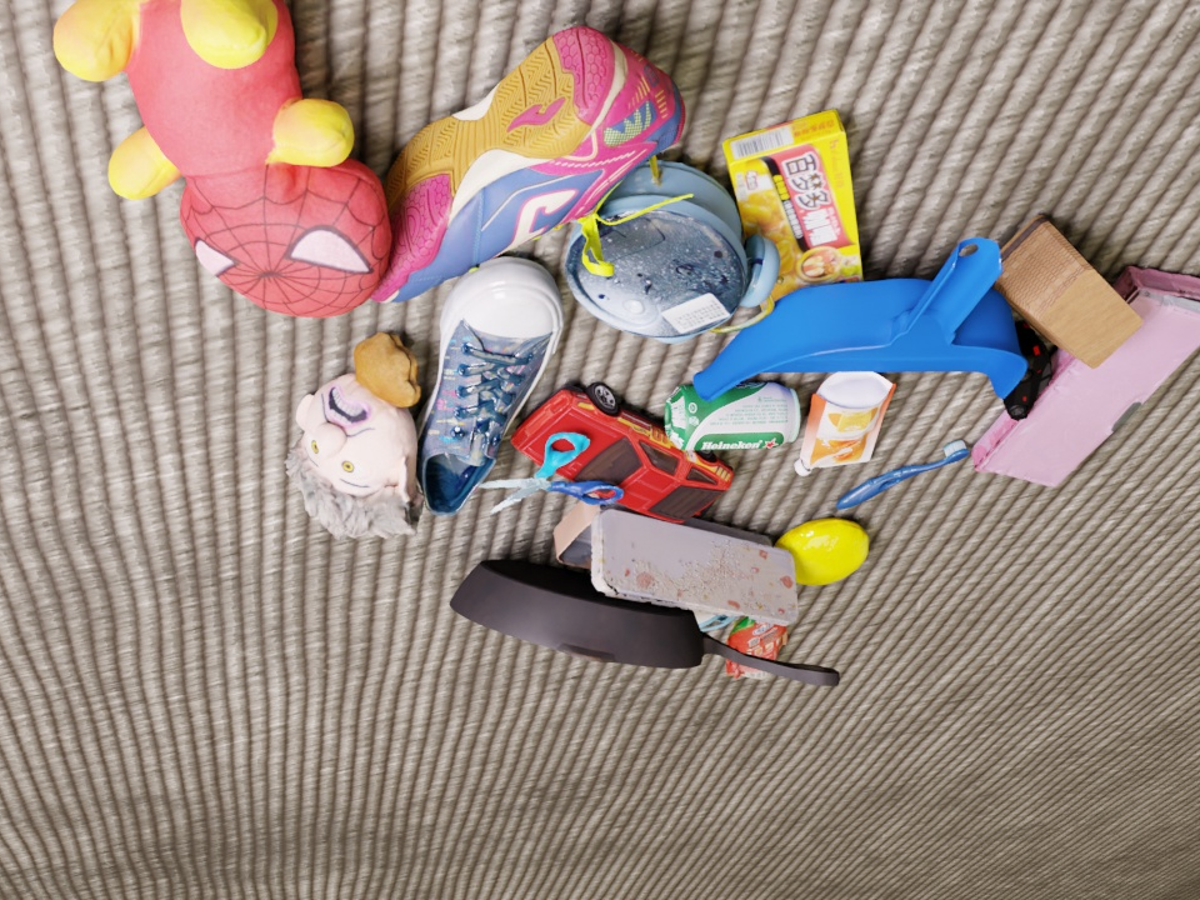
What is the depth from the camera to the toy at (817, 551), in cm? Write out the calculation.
Edge pixels: (776, 544), (869, 544)
True span parallel to the image plane ≈ 9.0 cm
Apparent span = 869 − 776 = 93 px
Focal length ≈ 1150 px
Distance from the camera = focal length × true span / apparent span = 1150 × 9.0 / 93 = 111.3 cm
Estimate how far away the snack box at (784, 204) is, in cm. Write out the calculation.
Edge pixels: (780, 123), (817, 284)
True span parallel to the image plane ≈ 11.2 cm
Apparent span = √((817 − 780)² + (284 − 123)²) = 165 px
Distance from the camera = focal length × true span / apparent span = 1150 × 11.2 / 165 = 78.1 cm
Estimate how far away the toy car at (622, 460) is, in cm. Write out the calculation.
Edge pixels: (539, 404), (702, 512)
True span parallel to the image plane ≈ 16.0 cm
Apparent span = √((702 − 539)² + (512 − 404)²) = 196 px
Distance from the camera = focal length × true span / apparent span = 1150 × 16.0 / 196 = 93.9 cm
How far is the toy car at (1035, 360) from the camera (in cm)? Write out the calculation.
Edge pixels: (1029, 324), (1015, 420)
True span parallel to the image plane ≈ 7.8 cm
Apparent span = √((1029 − 1015)² + (420 − 324)²) = 97 px
Distance from the camera = focal length × true span / apparent span = 1150 × 7.8 / 97 = 92.5 cm
